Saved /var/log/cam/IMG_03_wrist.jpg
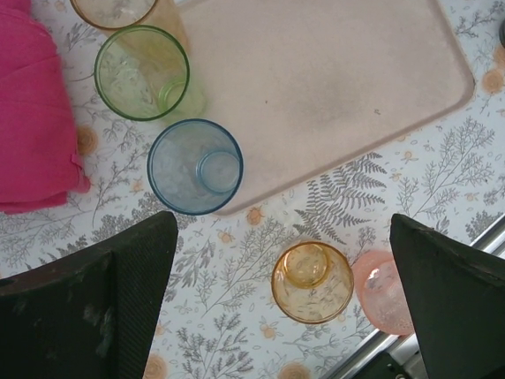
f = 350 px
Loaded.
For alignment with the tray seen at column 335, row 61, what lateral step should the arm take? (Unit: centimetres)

6.7 right

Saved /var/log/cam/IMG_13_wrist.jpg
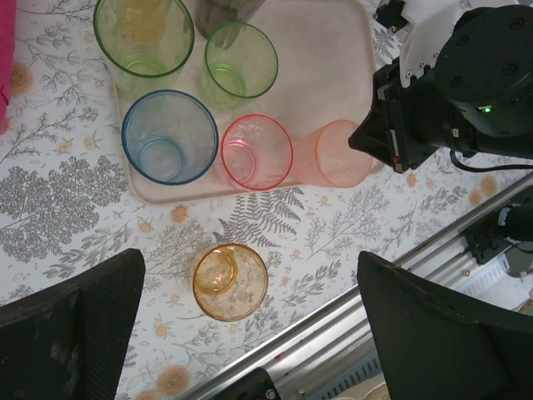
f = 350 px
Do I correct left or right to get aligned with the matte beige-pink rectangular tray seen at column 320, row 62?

right

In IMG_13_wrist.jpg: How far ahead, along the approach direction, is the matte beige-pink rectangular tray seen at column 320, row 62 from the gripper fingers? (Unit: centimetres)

41.4

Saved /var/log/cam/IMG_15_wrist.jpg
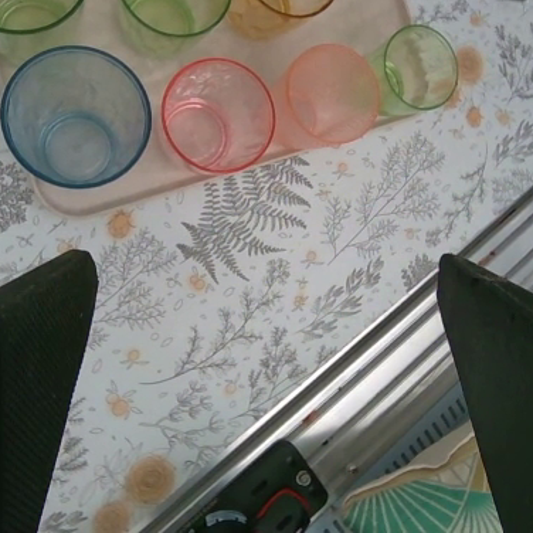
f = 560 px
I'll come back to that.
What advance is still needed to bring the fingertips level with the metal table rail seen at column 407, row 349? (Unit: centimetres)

15.1

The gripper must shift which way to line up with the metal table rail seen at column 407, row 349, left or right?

right

